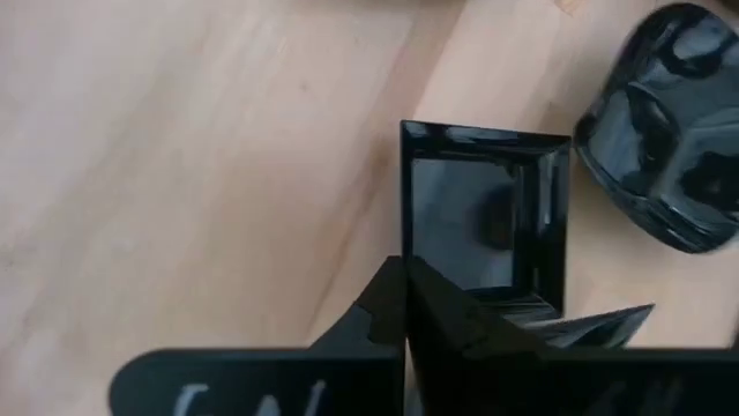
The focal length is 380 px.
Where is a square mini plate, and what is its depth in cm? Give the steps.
Position in the image: (483, 175)
Opposite edges: (402, 215), (566, 222)
Apparent size = sqrt((566 - 402)^2 + (222 - 215)^2) = 164 px
True size ≈ 5.7 cm
Depth = focal length * true size / apparent size = 380 * 5.7 / 164 = 13.2 cm
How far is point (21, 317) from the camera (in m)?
0.094
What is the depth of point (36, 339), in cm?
9.5
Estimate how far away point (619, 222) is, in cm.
15.8
